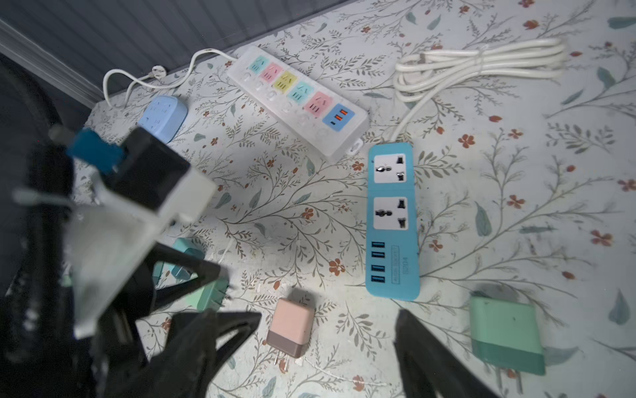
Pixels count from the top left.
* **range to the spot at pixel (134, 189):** 0.11 m.
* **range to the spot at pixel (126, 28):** 0.53 m.
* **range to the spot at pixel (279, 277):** 0.29 m.
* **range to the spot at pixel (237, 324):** 0.15 m.
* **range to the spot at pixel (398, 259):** 0.22 m.
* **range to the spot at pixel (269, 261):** 0.30 m.
